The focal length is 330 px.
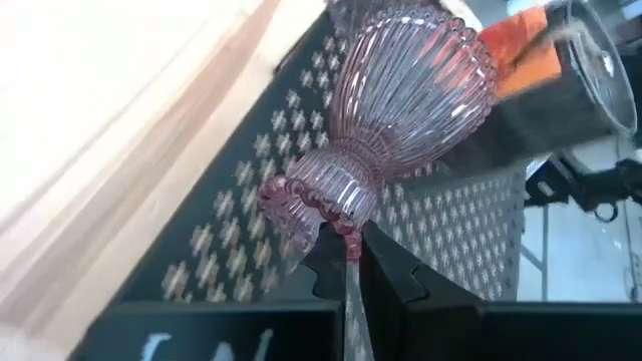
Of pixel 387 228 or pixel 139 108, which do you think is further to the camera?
pixel 139 108

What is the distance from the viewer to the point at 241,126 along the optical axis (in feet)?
0.47

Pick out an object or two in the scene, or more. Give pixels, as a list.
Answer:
- ribbed pink glass candle holder (402, 110)

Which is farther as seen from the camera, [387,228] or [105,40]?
[105,40]

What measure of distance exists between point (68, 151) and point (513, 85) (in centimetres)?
27.0

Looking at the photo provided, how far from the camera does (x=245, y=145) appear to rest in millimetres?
141

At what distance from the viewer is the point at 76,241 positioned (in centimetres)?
20.6

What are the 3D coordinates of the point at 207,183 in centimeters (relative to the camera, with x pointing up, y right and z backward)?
(0.0, -4.6, -12.7)

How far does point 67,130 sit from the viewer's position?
0.717 feet

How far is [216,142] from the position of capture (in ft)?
0.90

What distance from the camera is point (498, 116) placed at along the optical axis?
167 millimetres

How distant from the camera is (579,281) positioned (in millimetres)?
2487

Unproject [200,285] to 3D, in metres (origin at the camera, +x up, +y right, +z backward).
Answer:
(-0.037, -0.045, -0.117)

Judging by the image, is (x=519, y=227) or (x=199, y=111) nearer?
(x=519, y=227)

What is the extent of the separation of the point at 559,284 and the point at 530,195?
2131 millimetres

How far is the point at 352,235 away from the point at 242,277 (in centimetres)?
5.4

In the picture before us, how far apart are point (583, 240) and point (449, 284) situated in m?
3.46

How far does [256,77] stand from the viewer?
31.6 cm
